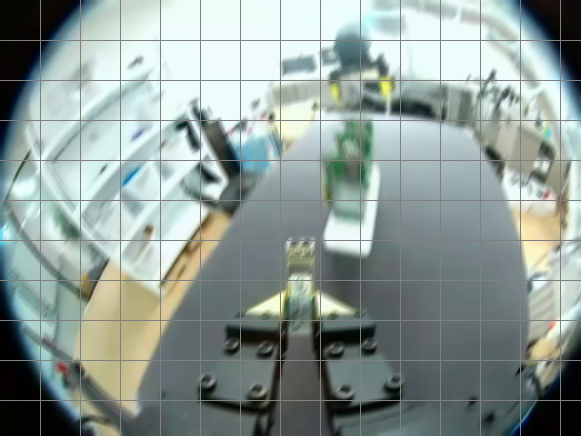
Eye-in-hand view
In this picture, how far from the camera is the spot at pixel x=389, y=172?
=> It's about 0.418 metres away.
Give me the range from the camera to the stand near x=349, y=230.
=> It's roughly 0.321 metres from the lens.
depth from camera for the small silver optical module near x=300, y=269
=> Looks like 0.107 metres.
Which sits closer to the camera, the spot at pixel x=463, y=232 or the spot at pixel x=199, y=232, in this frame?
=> The spot at pixel x=463, y=232 is closest.
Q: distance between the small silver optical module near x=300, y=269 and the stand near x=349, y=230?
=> Approximately 0.232 metres.
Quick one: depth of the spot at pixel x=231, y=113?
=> It's about 2.083 metres away.
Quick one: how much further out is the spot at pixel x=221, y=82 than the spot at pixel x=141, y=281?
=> Roughly 0.790 metres.
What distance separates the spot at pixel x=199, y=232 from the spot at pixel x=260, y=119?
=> About 1.492 metres.
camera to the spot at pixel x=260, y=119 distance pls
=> I'd say 2.055 metres.
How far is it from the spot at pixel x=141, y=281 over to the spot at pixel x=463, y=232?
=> Around 1.692 metres, point to point.
